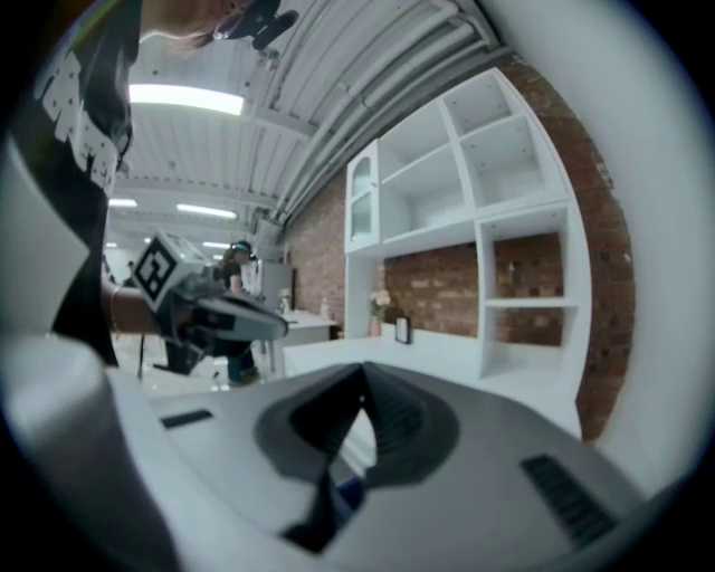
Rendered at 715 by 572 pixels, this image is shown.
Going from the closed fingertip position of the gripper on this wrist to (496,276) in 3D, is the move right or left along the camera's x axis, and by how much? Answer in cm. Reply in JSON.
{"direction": "right", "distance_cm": 59.1}

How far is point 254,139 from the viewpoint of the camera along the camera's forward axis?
1.51 meters

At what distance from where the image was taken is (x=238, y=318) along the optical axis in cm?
14.5

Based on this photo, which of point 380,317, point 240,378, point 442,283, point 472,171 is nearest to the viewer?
point 472,171

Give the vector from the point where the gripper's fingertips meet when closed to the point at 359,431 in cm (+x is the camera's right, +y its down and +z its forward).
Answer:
(0.1, 25.1, 16.4)

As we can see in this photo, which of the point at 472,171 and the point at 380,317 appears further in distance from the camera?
the point at 380,317

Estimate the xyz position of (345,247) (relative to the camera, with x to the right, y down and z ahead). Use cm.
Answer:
(-9.8, -20.0, 97.6)

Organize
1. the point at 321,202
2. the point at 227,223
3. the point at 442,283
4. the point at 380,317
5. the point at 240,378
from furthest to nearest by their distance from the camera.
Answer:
1. the point at 227,223
2. the point at 321,202
3. the point at 240,378
4. the point at 380,317
5. the point at 442,283

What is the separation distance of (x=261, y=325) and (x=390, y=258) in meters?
1.02

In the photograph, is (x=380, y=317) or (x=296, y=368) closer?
(x=296, y=368)

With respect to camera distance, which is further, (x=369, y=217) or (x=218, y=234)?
(x=218, y=234)

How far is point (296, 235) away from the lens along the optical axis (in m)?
2.92

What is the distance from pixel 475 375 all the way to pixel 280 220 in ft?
12.17

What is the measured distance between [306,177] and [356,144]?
814 millimetres

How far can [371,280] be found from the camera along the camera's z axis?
108.9cm

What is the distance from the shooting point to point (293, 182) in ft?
6.79

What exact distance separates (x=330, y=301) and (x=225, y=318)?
1648mm

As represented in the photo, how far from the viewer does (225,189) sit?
2.34 m

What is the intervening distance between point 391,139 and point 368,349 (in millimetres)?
1144

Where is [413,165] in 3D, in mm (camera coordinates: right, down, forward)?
(223, -499, 626)

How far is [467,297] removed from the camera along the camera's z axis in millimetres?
720

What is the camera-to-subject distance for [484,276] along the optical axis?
16.45 inches

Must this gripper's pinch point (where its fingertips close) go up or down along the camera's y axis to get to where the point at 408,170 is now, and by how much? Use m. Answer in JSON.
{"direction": "up", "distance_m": 0.550}

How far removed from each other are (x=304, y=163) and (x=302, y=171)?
40.8 cm

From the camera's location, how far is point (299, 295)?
2547 mm

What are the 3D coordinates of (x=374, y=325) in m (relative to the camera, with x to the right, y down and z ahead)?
(0.079, 0.283, 1.041)

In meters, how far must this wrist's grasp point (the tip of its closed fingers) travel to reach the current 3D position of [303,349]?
0.77
